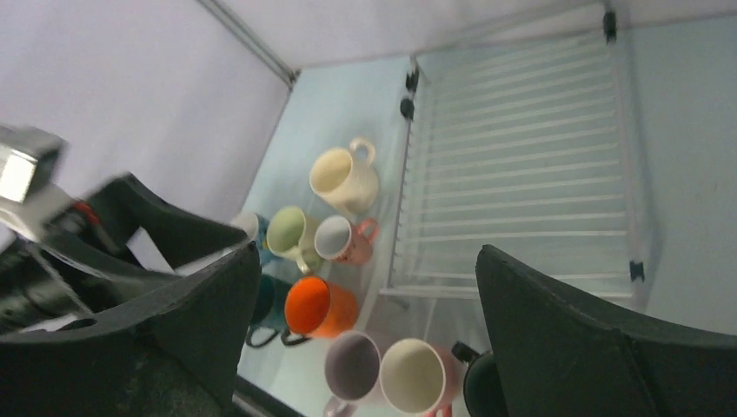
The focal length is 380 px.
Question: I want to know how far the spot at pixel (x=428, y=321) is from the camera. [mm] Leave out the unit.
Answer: 548

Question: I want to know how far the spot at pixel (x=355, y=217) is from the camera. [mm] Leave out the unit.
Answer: 692

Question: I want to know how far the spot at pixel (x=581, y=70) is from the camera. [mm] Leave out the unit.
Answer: 576

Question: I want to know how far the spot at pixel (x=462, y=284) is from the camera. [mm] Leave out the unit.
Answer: 544

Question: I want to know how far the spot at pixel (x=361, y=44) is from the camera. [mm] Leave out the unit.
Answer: 810

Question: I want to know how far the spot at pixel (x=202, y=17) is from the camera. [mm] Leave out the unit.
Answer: 817

